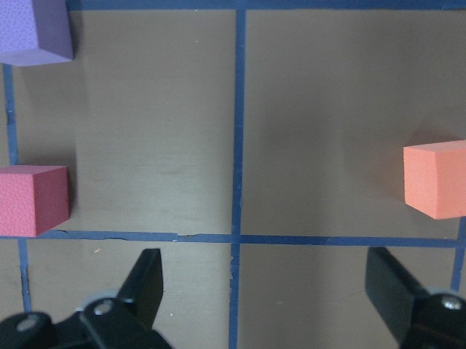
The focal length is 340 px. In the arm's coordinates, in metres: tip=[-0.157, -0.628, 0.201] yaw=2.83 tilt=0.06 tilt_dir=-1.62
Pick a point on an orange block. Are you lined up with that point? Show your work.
Orange block: pixel (435, 165)
Where the gripper would land: (257, 182)
Error right in the image ≈ 0.153 m
Error up in the image ≈ 0.024 m
Image right, in the arm's axes = (cos(yaw), sin(yaw)) = (cos(2.83), sin(2.83)) = (-0.952, 0.307)
Image up, in the arm's axes = (-sin(yaw), cos(yaw)) = (-0.307, -0.952)
Move = error right × image right + error up × image up = 0.153 × (-0.952, 0.307) + 0.024 × (-0.307, -0.952) = (-0.153, 0.024) m
Target = tip + move = (-0.157, -0.628) + (-0.153, 0.024) = (-0.310, -0.604) m
Length of the move = √((-0.153)² + 0.024²) = 0.155 m
Lined up (within 0.02 m)? 0.155 ≥ 0.02, so no
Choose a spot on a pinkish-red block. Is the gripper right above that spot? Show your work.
Pinkish-red block: pixel (33, 190)
Where the gripper would land: (257, 182)
Error right in the image ≈ -0.203 m
Error up in the image ≈ 0.004 m
Image right, in the arm's axes = (cos(yaw), sin(yaw)) = (cos(2.83), sin(2.83)) = (-0.952, 0.307)
Image up, in the arm's axes = (-sin(yaw), cos(yaw)) = (-0.307, -0.952)
Move = error right × image right + error up × image up = -0.203 × (-0.952, 0.307) + 0.004 × (-0.307, -0.952) = (0.192, -0.066) m
Target = tip + move = (-0.157, -0.628) + (0.192, -0.066) = (0.035, -0.694) m
Length of the move = √(0.192² + (-0.066)²) = 0.203 m
Lined up (within 0.02 m)? 0.203 ≥ 0.02, so no
